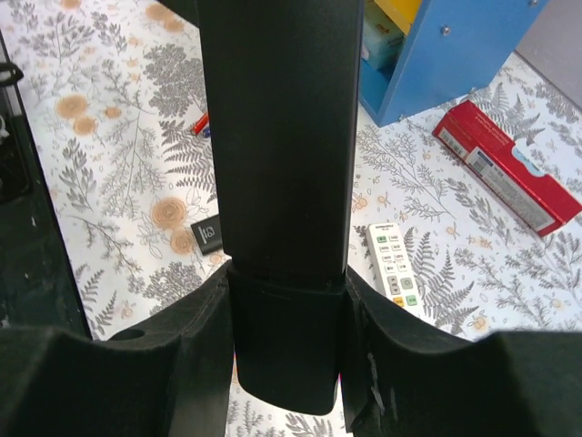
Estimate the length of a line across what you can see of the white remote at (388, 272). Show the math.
True span ≈ 3.8 cm
Edges: (375, 275), (411, 267)
Span in the image = √((411 - 375)² + (275 - 267)²) = 37 px
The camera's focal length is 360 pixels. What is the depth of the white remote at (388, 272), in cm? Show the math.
Distance from the camera = focal length × true span / span in the image = 360 × 3.8 / 37 = 37.0 cm
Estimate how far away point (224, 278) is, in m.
0.12
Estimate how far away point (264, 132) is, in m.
0.09
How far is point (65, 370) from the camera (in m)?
0.04
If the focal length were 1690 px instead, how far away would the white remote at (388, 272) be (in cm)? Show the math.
Distance from the camera = focal length × true span / span in the image = 1690 × 3.8 / 37 = 173.6 cm
